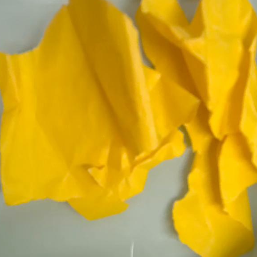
1. Where along the depth axis is the surface at (209, 128), counting from the camera in metres?
0.110 m, roughly.
2. How much distance lies between the surface at (241, 27) and the surface at (28, 53), point to point in metres?
Estimated: 0.076 m.
3. Estimate the distance between the camera and the surface at (155, 102). Measure in metres.
Depth: 0.110 m.
4. Report the point-to-point distance between the surface at (169, 253) and the surface at (181, 221). Measure in metres.
Around 0.012 m, point to point.
5. Distance, the surface at (158, 67) to the surface at (155, 102) in metres?
approx 0.013 m
6. Estimate the distance between the camera and the surface at (241, 27). Measure in metres.
0.117 m.
